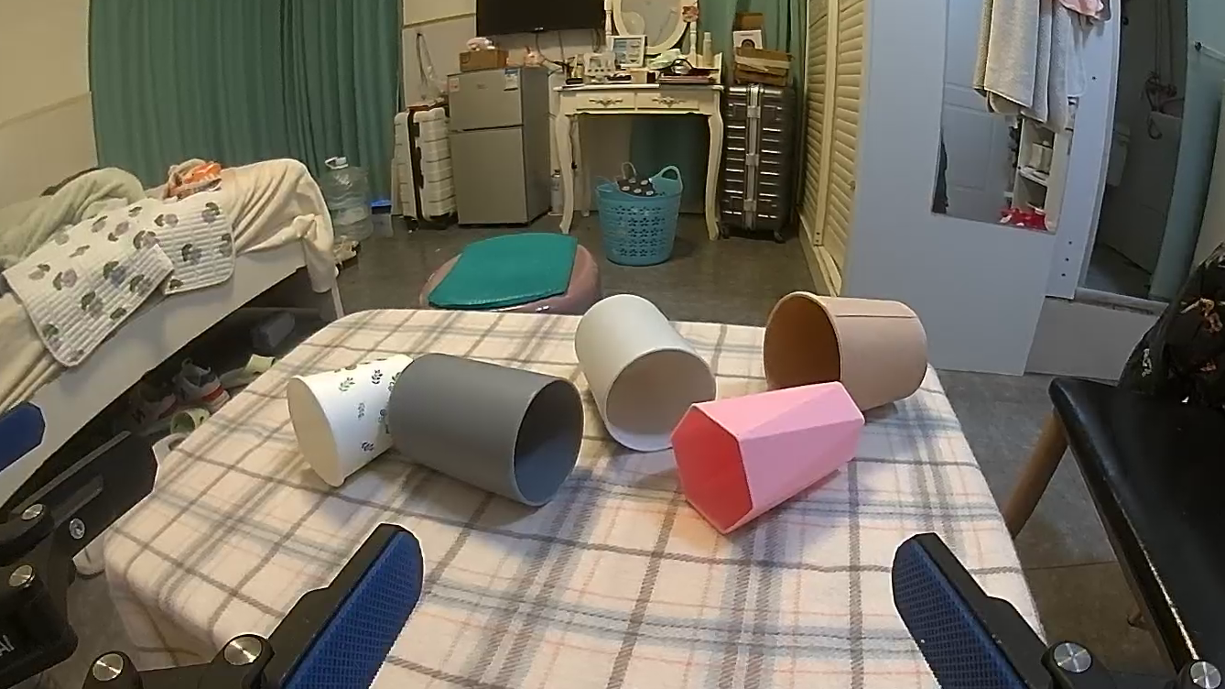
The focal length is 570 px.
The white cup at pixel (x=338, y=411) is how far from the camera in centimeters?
29 centimeters

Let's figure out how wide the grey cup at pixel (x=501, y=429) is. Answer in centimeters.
7 centimeters

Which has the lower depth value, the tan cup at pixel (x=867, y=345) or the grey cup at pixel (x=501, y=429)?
The grey cup

